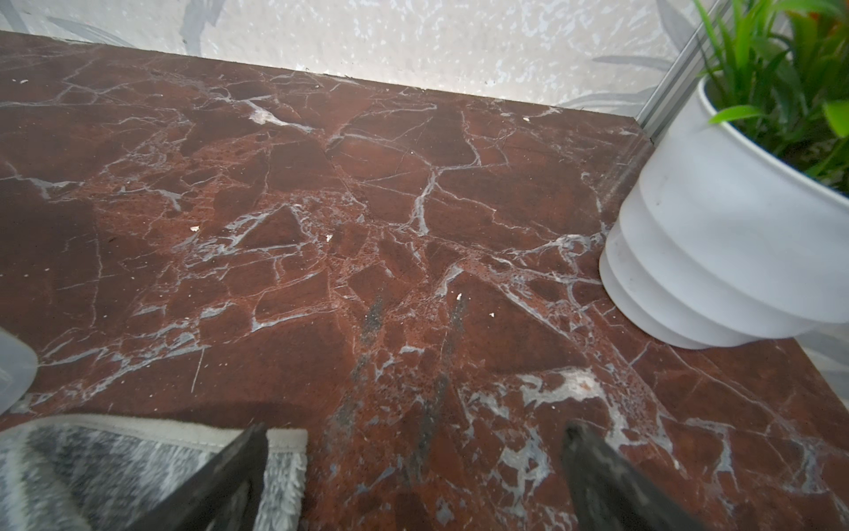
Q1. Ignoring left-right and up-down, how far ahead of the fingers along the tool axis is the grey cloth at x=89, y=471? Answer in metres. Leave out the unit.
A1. 0.012

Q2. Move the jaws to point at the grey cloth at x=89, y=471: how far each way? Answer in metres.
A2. left by 0.136; down by 0.038

